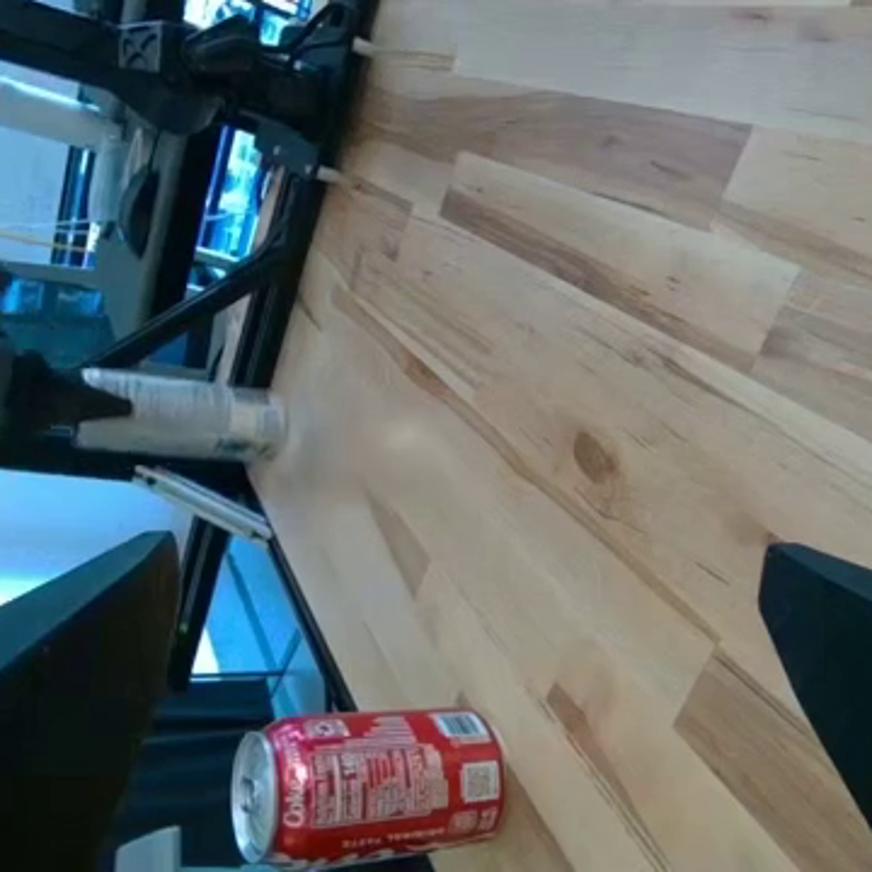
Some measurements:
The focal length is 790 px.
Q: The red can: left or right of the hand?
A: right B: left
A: B
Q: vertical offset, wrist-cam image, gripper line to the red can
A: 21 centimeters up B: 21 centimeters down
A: B
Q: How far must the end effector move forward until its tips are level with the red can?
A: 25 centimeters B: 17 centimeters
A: B
